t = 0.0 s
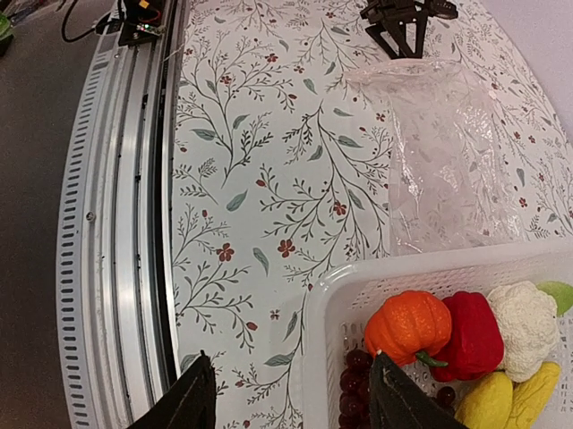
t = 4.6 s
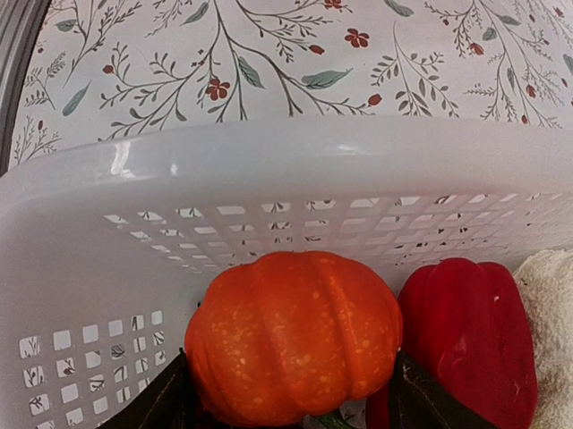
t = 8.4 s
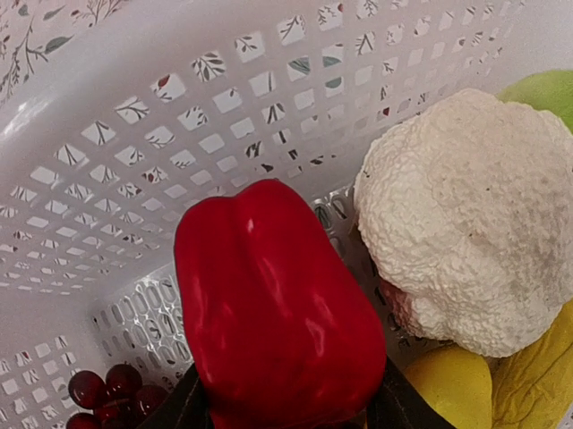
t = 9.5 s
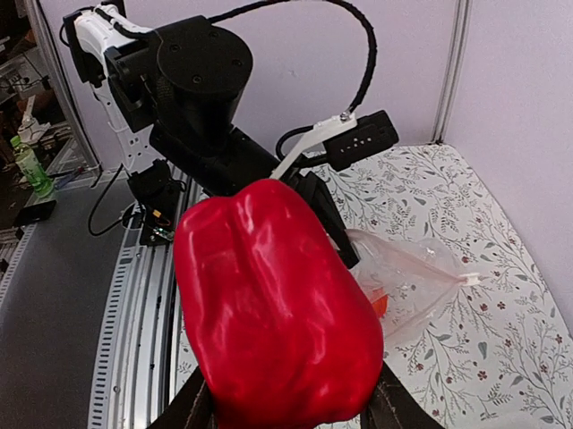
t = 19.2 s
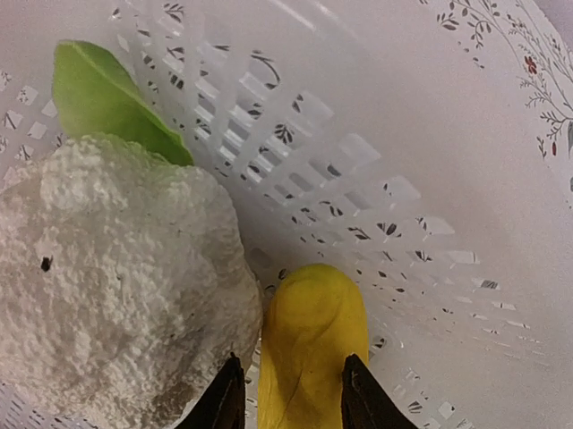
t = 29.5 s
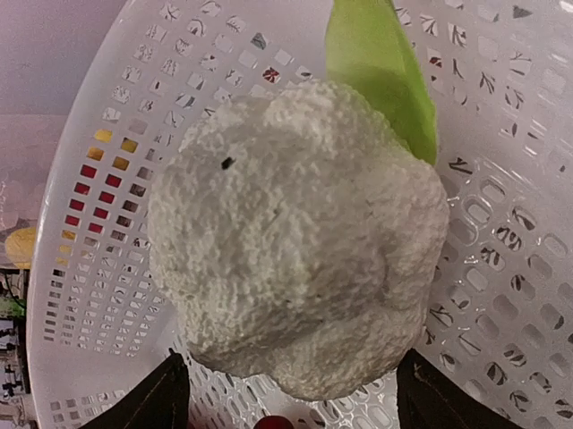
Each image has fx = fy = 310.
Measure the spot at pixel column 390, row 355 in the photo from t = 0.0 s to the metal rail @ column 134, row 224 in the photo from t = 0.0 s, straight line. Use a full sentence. Between the spot at pixel column 390, row 355 in the photo from t = 0.0 s and the metal rail @ column 134, row 224 in the photo from t = 0.0 s, the distance is 11.4 inches.
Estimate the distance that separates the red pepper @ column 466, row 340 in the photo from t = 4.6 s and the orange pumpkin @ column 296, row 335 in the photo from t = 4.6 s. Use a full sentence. The estimated distance from the orange pumpkin @ column 296, row 335 in the photo from t = 4.6 s to the red pepper @ column 466, row 340 in the photo from t = 4.6 s is 2.4 inches.
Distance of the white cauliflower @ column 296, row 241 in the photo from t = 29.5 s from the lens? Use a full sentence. Measured from the camera, the white cauliflower @ column 296, row 241 in the photo from t = 29.5 s is 2.8 inches away.
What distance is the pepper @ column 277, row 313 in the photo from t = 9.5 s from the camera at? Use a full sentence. The pepper @ column 277, row 313 in the photo from t = 9.5 s lies at roughly 3.2 inches from the camera.
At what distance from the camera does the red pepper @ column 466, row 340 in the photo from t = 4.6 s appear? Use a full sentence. The red pepper @ column 466, row 340 in the photo from t = 4.6 s is at a depth of 3.3 inches.
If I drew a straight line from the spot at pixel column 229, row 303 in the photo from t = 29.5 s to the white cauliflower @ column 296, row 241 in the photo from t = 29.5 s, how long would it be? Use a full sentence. The Euclidean distance from the spot at pixel column 229, row 303 in the photo from t = 29.5 s to the white cauliflower @ column 296, row 241 in the photo from t = 29.5 s measures 1.0 inches.
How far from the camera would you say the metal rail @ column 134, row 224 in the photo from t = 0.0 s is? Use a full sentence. The photo places the metal rail @ column 134, row 224 in the photo from t = 0.0 s at a depth of 12.3 inches.
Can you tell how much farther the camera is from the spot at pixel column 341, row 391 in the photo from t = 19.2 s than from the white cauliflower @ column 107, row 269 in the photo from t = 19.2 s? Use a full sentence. The offset in depth of the spot at pixel column 341, row 391 in the photo from t = 19.2 s relative to the white cauliflower @ column 107, row 269 in the photo from t = 19.2 s is 1.2 inches.
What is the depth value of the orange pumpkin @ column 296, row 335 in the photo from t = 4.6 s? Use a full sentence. The photo places the orange pumpkin @ column 296, row 335 in the photo from t = 4.6 s at a depth of 2.9 inches.
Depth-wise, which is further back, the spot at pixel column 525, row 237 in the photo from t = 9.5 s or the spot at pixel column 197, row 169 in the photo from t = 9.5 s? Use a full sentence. Of the pair the spot at pixel column 525, row 237 in the photo from t = 9.5 s and the spot at pixel column 197, row 169 in the photo from t = 9.5 s, the one farther out is the spot at pixel column 525, row 237 in the photo from t = 9.5 s.
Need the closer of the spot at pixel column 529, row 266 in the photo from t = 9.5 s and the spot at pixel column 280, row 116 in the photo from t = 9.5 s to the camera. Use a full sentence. Of the spot at pixel column 529, row 266 in the photo from t = 9.5 s and the spot at pixel column 280, row 116 in the photo from t = 9.5 s, the lower depth value goes to the spot at pixel column 529, row 266 in the photo from t = 9.5 s.
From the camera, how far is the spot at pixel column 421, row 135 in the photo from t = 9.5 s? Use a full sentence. Relative to the camera, the spot at pixel column 421, row 135 in the photo from t = 9.5 s sits at a depth of 33.2 inches.
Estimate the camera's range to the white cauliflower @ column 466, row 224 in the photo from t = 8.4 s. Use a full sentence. Along the camera's viewing axis, the white cauliflower @ column 466, row 224 in the photo from t = 8.4 s is 3.0 inches out.
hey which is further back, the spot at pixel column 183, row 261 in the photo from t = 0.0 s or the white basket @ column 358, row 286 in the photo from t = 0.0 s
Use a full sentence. Depth comparison of the spot at pixel column 183, row 261 in the photo from t = 0.0 s and the white basket @ column 358, row 286 in the photo from t = 0.0 s: the farther is the spot at pixel column 183, row 261 in the photo from t = 0.0 s.
